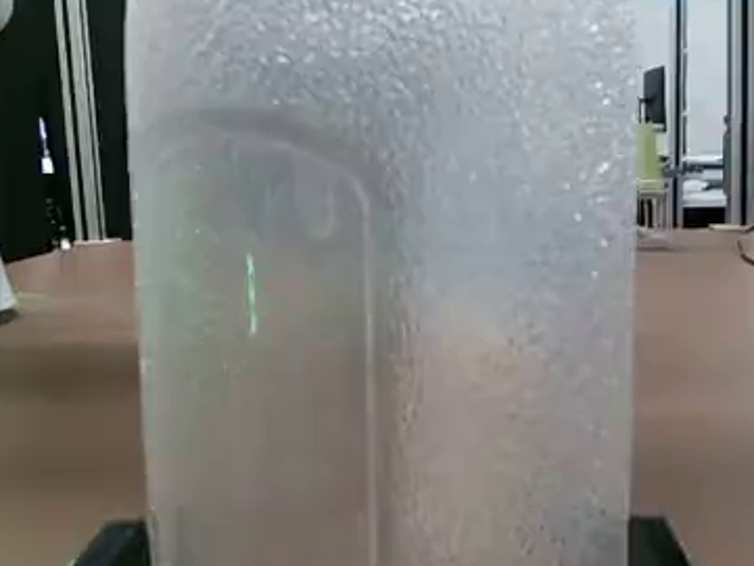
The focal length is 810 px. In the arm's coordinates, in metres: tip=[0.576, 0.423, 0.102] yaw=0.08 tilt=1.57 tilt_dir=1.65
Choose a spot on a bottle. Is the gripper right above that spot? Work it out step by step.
Bottle: at (381, 74)
Where the gripper would land: below the picture
Gap right in the picture ≈ 0.002 m
Gap up in the picture ≈ -0.036 m, after correcting for the viewing angle (in raw pixels, the point is above the landing spot)
Picture right, in the arm's axes = (cos(yaw), sin(yaw)) = (cos(0.08), sin(0.08)) = (0.997, 0.080)
Picture up, in the arm's axes = (-sin(yaw), cos(yaw)) = (-0.080, 0.997)
Move = gap right × picture right + gap up × picture up = 0.002 × (0.997, 0.080) + (-0.036) × (-0.080, 0.997) = (0.005, -0.036) m
Goal = tip + move = (0.576, 0.423) + (0.005, -0.036) = (0.581, 0.387) m
Length of the move = √(0.005² + (-0.036)²) = 0.036 m
Lined up (within 0.02 m)? 0.036 ≥ 0.02, so no
